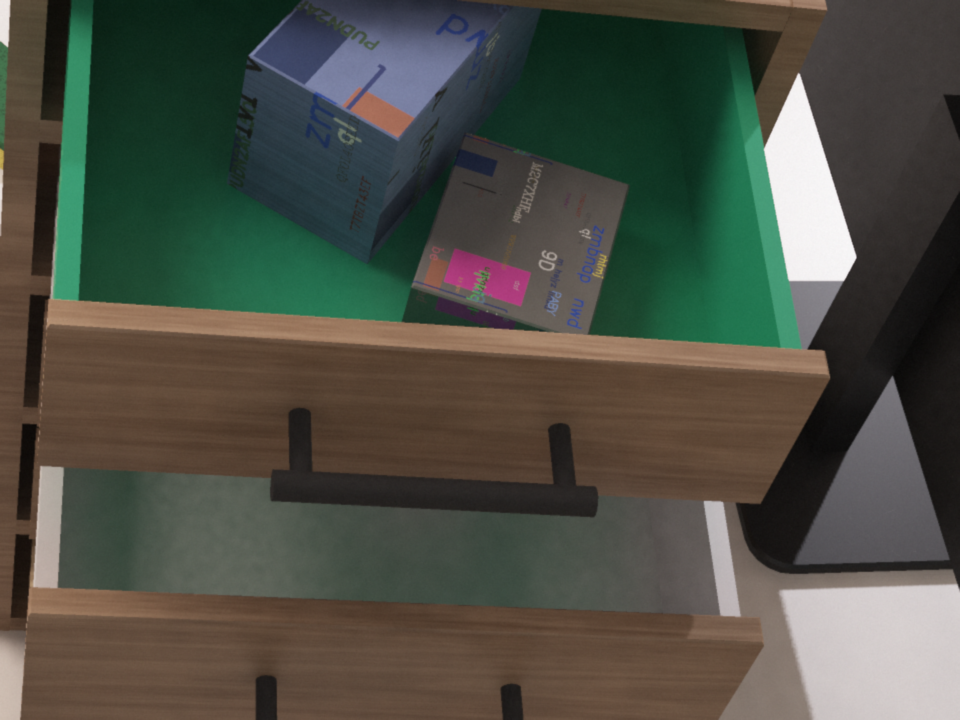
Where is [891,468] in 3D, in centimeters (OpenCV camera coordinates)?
(25.9, 6.8, 138.9)

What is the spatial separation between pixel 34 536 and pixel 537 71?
36.7 centimetres

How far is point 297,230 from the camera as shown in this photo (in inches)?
34.33

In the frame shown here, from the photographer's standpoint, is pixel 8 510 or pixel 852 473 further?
pixel 852 473

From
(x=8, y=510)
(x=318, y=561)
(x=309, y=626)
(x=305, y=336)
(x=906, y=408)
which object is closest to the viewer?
(x=305, y=336)

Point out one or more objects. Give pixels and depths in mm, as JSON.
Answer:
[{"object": "box", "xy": [517, 243], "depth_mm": 855}]

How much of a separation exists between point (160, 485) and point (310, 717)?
12.5 cm

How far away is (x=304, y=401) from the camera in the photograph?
2.508 feet

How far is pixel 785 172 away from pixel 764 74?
656 mm

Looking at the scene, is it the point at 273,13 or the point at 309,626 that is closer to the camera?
the point at 309,626

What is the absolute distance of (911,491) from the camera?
1381 millimetres

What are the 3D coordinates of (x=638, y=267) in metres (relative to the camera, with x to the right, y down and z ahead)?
(0.064, -0.038, 0.896)

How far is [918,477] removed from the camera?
1389 millimetres

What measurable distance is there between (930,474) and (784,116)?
37.9 centimetres

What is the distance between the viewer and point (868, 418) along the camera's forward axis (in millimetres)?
1409

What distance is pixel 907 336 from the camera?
1.292m

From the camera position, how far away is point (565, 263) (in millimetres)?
853

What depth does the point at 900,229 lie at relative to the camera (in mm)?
1255
